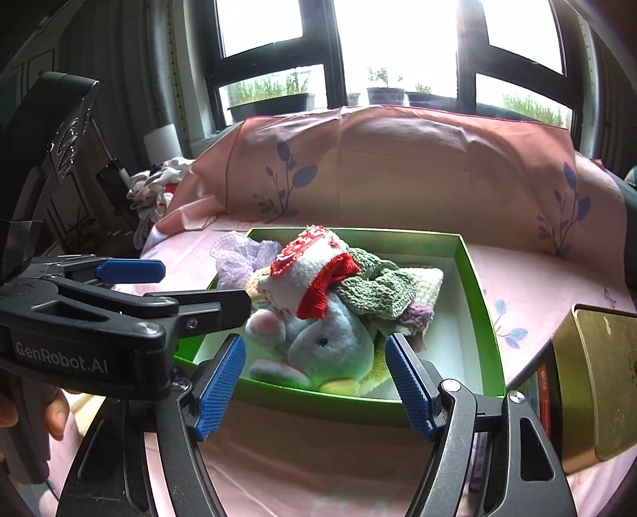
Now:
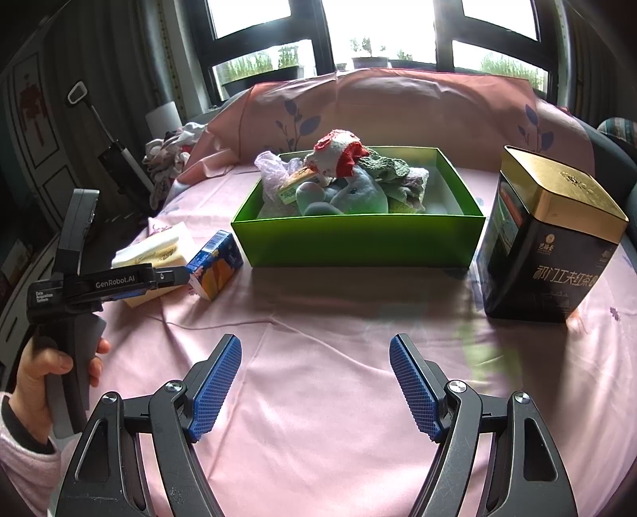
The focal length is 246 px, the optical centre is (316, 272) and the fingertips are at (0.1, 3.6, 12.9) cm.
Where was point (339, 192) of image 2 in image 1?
[307, 329]
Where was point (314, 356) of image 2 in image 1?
out of view
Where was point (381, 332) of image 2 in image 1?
[332, 512]
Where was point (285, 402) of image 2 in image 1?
out of view
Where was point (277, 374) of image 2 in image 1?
out of view
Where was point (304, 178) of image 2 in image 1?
[260, 303]
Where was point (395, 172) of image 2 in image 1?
[392, 308]
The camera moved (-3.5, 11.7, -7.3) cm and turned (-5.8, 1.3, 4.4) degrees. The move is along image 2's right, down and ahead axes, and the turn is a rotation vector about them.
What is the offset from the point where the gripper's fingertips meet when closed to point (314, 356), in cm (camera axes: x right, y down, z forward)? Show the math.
Same point in image 1: out of view, so can't triangulate
Estimated depth: about 20.8 cm
Right of the camera: about -0.2 cm
Down from the camera: about 7.4 cm
From the fingertips = (right, down, depth) - fingertips = (-0.2, 7.4, 20.8) - (0.1, 3.6, 12.9) = (-0.3, 3.8, 7.9) cm
Would closing now pinch that exact spot? no
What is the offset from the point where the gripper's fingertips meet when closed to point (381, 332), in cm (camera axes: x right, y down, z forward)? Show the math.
Same point in image 1: (332, 512)
Lens distortion: too large to triangulate
Estimated depth: about 21.3 cm
Right of the camera: about 5.9 cm
Down from the camera: about 5.4 cm
From the fingertips = (right, down, depth) - fingertips = (5.9, 5.4, 21.3) - (0.1, 3.6, 12.9) = (5.8, 1.8, 8.4) cm
Would closing now pinch that exact spot? no
